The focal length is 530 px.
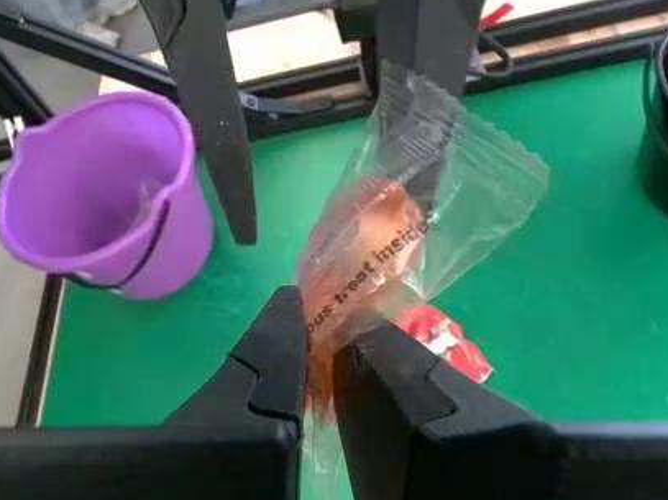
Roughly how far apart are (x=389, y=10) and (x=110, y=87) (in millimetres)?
596

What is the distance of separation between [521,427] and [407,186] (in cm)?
5.4

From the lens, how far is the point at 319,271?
0.302 ft

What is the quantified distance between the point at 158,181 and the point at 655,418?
0.430 metres

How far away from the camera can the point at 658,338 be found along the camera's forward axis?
15.71 inches

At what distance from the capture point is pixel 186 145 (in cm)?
38.4

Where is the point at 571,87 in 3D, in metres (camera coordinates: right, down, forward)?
(0.221, -0.152, 0.515)

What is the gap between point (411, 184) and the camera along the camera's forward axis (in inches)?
3.51

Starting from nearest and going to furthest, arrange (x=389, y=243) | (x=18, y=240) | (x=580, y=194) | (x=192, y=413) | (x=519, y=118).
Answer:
(x=192, y=413) → (x=389, y=243) → (x=18, y=240) → (x=580, y=194) → (x=519, y=118)

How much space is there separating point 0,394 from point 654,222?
1.524 meters

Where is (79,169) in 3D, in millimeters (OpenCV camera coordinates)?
(-229, -72, 456)

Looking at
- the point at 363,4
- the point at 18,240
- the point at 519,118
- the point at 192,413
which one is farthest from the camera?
the point at 519,118

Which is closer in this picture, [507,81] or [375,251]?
[375,251]

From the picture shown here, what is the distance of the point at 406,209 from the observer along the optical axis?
0.088 m

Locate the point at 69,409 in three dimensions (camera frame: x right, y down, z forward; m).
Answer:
(-0.229, 0.138, 0.445)

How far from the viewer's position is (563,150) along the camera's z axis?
485mm

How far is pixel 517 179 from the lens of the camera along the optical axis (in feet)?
0.302

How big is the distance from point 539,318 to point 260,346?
378mm

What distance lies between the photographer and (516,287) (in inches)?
17.05

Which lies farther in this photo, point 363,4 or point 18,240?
point 363,4

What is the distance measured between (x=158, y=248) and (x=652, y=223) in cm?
38.3

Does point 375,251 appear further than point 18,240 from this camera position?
No

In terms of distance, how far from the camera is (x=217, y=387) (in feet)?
0.216
